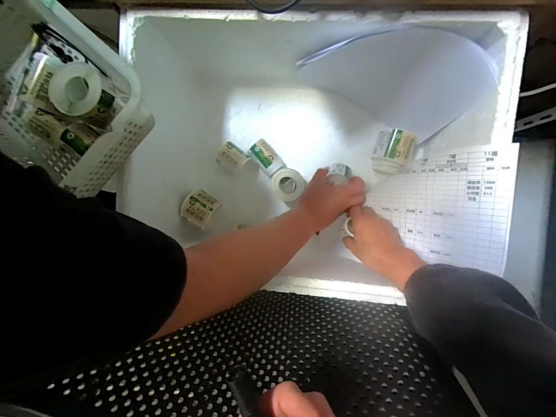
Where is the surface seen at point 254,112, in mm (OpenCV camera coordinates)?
(-53, -211, 576)

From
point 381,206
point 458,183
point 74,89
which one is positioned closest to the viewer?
point 74,89

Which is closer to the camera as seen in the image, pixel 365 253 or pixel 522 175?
pixel 365 253

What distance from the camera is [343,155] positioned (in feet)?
1.869

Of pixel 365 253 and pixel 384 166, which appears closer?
pixel 365 253

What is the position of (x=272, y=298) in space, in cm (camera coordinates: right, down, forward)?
(-0.9, 16.0, 46.3)

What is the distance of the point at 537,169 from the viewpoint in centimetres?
85.2

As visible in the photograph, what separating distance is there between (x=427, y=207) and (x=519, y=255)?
0.736 m

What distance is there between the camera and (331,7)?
1.118 ft

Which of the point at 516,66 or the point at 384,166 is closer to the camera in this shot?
the point at 516,66

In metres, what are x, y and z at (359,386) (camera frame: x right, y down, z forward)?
(0.088, 0.193, 0.283)

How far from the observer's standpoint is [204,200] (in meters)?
0.536

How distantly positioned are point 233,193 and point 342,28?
1.250 ft

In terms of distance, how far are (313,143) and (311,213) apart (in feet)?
0.684

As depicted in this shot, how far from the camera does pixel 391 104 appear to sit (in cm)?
51.0

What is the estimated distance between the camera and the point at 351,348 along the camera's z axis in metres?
0.333

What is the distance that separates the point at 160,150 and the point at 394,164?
451 mm

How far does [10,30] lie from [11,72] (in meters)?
0.058

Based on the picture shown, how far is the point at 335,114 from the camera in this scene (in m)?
0.556

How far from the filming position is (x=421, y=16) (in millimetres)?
337

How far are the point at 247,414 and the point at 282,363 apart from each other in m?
0.168

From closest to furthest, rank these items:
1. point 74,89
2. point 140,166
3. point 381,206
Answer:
point 74,89, point 140,166, point 381,206

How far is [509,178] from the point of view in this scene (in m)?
0.329
